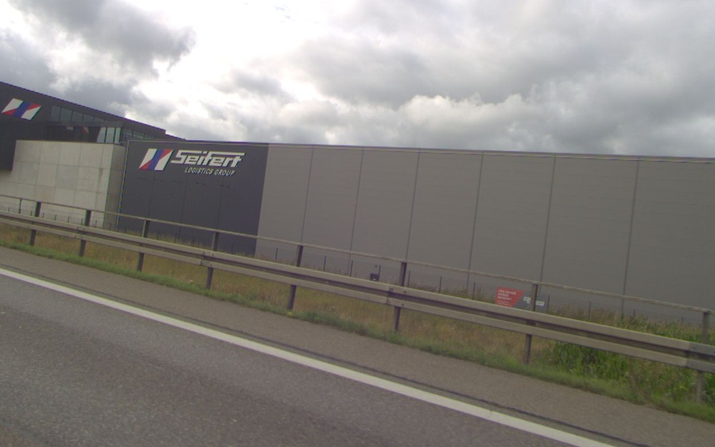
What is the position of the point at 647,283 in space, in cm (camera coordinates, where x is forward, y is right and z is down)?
(5258, 2613, 517)

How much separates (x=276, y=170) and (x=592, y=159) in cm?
3857

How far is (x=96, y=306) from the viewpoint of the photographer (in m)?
7.35

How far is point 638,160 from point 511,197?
12.0 meters

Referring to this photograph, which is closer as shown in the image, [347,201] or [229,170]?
[347,201]

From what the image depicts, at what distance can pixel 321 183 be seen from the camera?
7098 centimetres

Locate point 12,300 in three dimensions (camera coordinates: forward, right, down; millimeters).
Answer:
(6879, -4301, 932)

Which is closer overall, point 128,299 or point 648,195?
point 128,299

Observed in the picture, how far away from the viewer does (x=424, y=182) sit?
64174mm

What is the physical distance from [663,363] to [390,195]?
5897 centimetres

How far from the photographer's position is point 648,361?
760cm

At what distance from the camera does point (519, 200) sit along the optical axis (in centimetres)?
5882

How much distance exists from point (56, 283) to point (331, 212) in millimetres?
61515

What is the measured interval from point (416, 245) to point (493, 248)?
8665 millimetres

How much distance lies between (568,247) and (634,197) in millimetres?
7310

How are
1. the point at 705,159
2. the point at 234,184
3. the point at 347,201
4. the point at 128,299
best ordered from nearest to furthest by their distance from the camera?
the point at 128,299 → the point at 705,159 → the point at 347,201 → the point at 234,184

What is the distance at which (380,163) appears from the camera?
220 feet

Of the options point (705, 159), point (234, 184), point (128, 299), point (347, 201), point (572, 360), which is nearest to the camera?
point (128, 299)

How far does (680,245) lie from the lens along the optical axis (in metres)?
51.5

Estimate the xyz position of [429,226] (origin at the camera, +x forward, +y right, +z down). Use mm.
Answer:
(63518, 7994, 357)

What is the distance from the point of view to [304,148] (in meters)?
72.7

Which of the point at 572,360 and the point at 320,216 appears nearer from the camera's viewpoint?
the point at 572,360

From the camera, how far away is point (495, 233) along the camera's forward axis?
5975 cm
